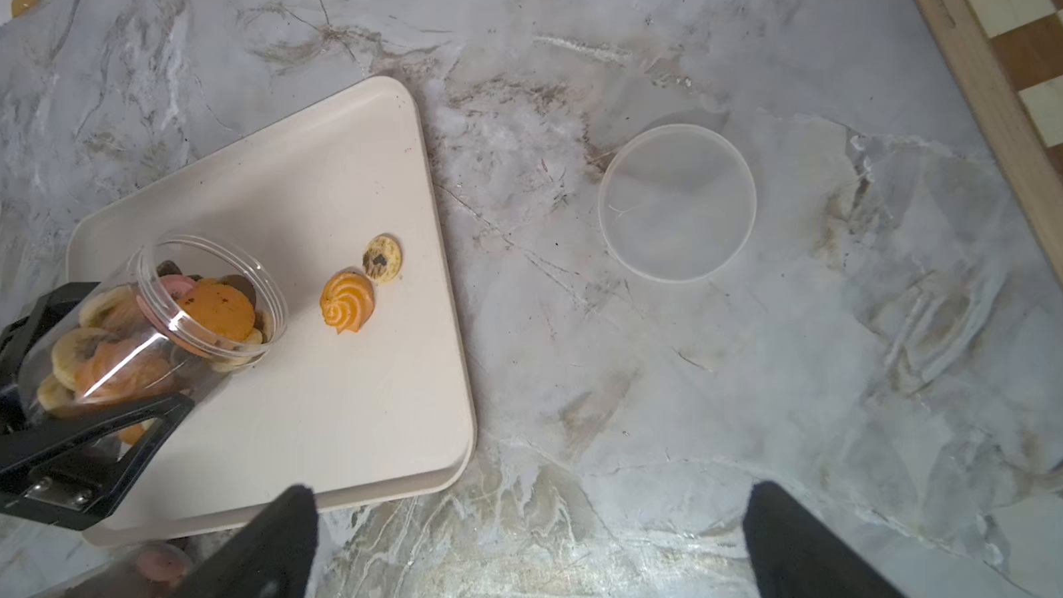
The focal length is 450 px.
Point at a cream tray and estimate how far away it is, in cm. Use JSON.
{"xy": [317, 410], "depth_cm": 32.2}
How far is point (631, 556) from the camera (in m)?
0.250
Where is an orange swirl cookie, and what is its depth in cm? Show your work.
Location: (350, 303)
Opposite edges: (326, 284), (369, 318)
Span in pixels = √((369 - 326)² + (318 - 284)²) = 55 px
True span ≈ 3.8 cm
Depth = focal length × true span / span in pixels = 450 × 3.8 / 55 = 31.1 cm
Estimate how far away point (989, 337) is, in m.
0.210
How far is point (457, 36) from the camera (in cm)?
32.1
